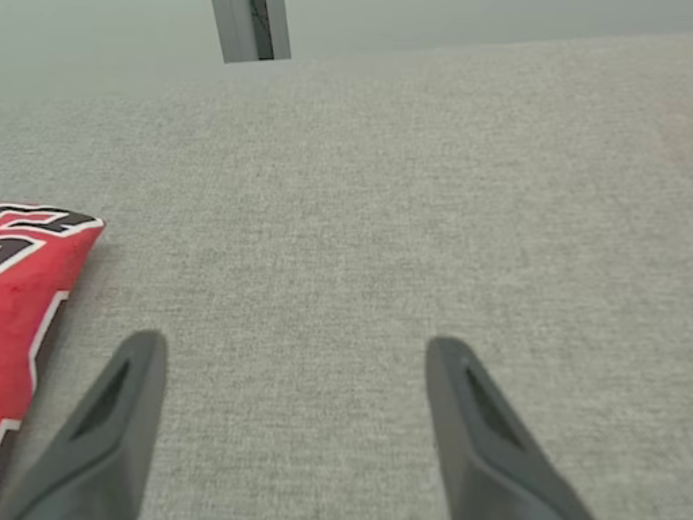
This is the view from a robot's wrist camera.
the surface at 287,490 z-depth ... 15.1 cm
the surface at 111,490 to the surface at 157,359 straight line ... 2.3 cm
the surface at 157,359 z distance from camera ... 9.8 cm
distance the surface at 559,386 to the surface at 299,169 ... 13.9 cm
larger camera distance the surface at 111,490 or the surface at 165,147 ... the surface at 165,147
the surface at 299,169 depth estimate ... 26.7 cm
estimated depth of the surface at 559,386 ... 16.9 cm
